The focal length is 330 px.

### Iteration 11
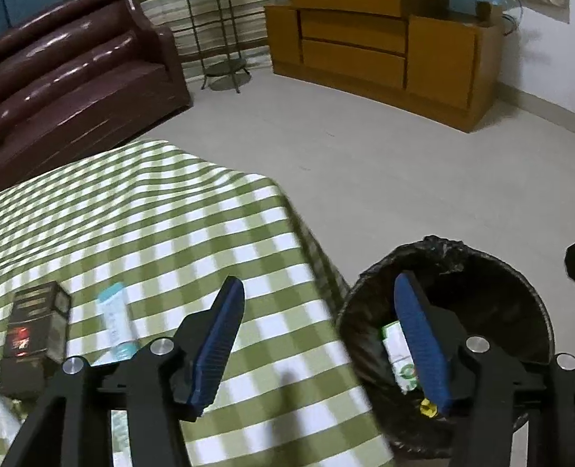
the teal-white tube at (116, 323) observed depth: 17.4 cm

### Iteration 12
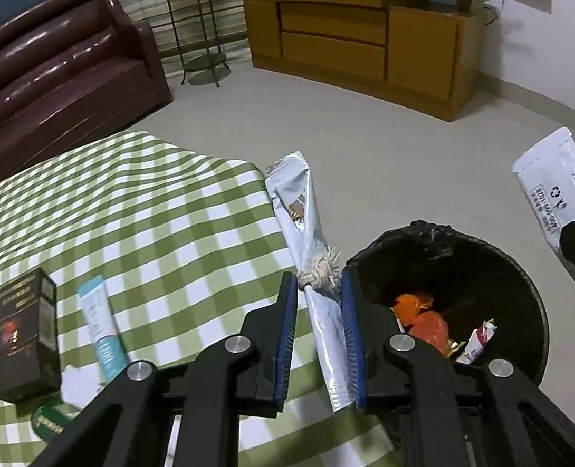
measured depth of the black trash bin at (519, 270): 25.7 cm

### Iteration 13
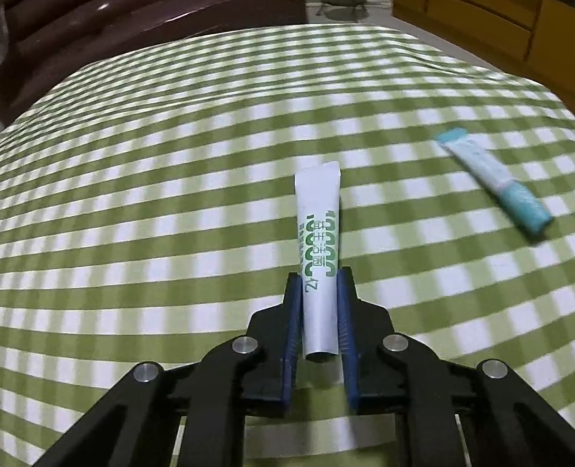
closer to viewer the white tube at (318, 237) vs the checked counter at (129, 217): The white tube
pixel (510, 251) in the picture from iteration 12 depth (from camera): 78.3 cm
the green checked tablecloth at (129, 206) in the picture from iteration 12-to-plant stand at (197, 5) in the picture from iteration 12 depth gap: 131.9 cm
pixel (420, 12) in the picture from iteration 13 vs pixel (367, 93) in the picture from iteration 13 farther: Pixel (420, 12) in the picture from iteration 13
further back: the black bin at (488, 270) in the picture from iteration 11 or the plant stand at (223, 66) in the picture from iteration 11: The plant stand
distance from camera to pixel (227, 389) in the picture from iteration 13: 6.6 cm
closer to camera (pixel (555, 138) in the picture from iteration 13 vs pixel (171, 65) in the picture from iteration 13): Pixel (555, 138) in the picture from iteration 13
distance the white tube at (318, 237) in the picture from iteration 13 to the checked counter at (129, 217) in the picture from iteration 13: 12.0 cm
